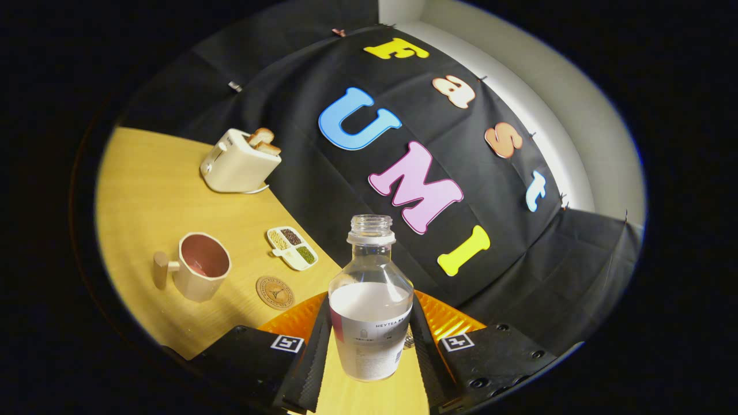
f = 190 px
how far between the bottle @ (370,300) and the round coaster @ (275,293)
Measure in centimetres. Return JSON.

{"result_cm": 29.7}

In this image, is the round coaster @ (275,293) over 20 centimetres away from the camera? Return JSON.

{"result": true}

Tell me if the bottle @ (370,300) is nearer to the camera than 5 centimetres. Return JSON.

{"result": false}

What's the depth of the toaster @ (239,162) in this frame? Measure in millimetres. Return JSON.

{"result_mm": 365}

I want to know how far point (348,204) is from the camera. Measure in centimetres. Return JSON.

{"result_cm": 75.7}

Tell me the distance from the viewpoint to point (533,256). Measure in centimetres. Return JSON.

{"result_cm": 76.1}

